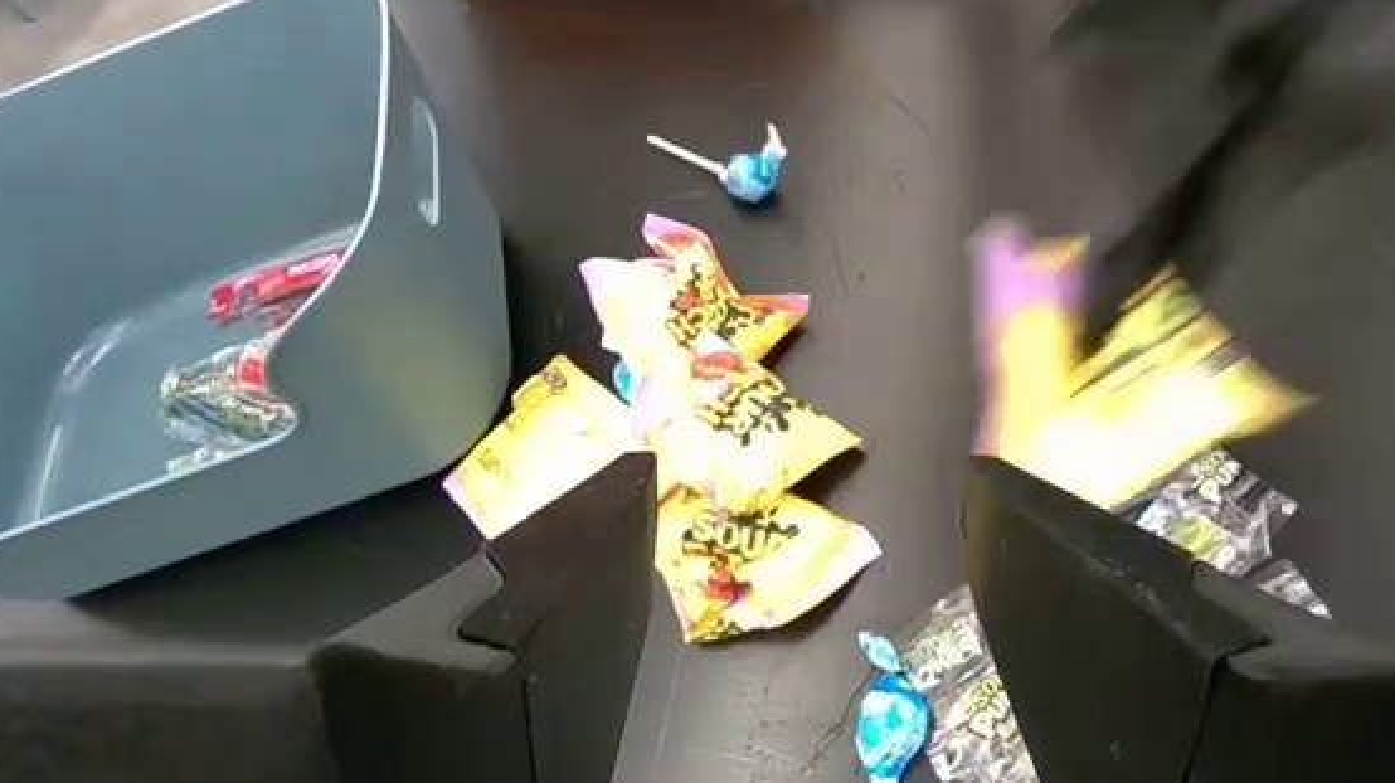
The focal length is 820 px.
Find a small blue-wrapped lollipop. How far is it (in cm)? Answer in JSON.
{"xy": [746, 174], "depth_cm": 35.4}
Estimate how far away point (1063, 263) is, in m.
0.312
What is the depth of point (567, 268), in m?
0.374
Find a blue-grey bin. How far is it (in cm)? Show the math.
Pixel: (237, 144)
Opposite edges: (92, 62), (253, 531)
Size in the image = sqrt((253 - 92)^2 + (531 - 62)^2) = 496 px
Real size: about 20.6 cm
Distance = focal length * real size / size in the image = 820 * 20.6 / 496 = 34.1 cm
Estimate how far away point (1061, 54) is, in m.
0.363
